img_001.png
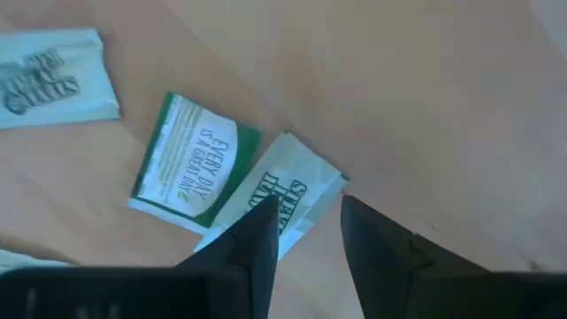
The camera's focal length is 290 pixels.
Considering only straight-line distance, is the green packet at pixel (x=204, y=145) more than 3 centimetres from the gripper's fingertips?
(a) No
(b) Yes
(b)

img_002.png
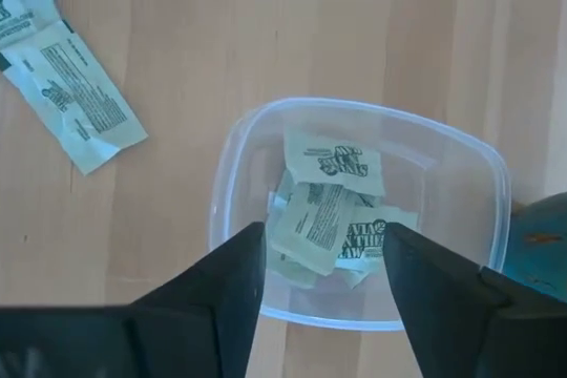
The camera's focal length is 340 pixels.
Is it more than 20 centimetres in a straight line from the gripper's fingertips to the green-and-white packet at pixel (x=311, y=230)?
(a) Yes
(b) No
(b)

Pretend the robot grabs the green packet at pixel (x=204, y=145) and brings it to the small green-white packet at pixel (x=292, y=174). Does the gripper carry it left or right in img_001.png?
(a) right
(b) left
(a)

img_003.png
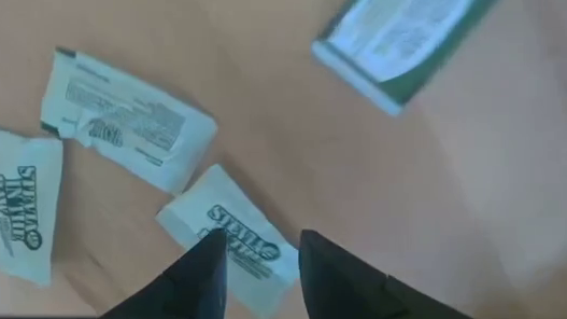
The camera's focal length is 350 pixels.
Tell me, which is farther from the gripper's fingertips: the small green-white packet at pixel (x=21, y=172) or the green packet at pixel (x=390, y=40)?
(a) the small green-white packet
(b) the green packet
(a)

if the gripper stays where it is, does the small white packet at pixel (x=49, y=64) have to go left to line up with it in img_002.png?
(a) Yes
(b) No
(b)

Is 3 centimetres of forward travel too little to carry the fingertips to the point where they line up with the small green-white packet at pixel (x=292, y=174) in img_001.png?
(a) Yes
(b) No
(b)

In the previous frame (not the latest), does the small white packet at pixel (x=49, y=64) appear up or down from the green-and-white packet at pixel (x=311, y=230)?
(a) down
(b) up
(b)

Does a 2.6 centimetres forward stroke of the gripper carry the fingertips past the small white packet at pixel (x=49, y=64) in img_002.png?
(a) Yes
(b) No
(b)

